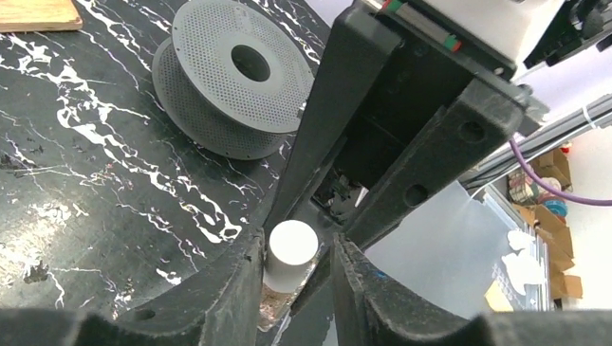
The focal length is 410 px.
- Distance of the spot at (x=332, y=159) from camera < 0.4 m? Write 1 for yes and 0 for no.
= 1
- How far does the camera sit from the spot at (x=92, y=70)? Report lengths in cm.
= 43.9
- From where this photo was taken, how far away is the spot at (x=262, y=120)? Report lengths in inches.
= 18.3
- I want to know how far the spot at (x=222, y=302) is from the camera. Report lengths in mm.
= 81
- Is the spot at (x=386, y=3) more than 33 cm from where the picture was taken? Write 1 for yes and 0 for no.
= 0
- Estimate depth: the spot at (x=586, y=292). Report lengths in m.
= 2.472
